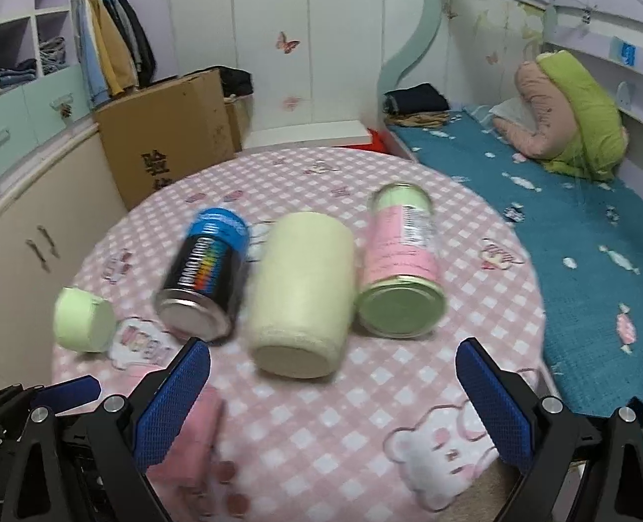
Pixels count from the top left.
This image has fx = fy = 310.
Q: Estimate depth: the point at (580, 248).
A: 26.5 inches
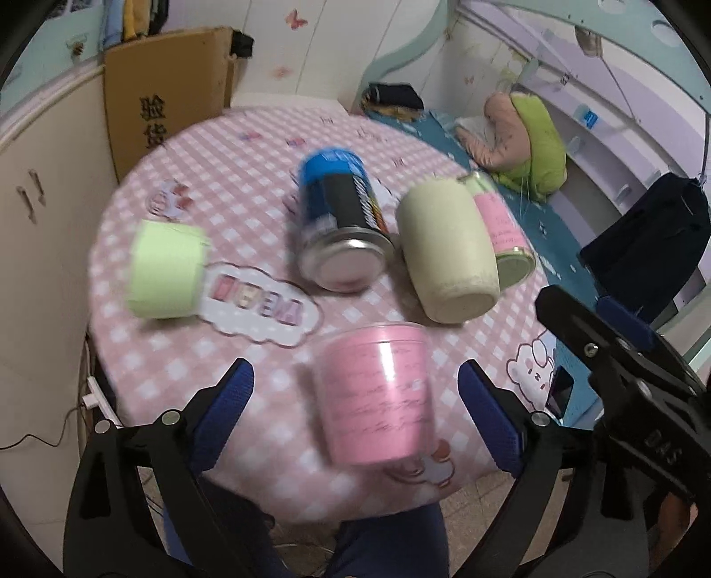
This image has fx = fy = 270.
Q: Estimate depth: the point at (241, 113).
A: 14.0 inches
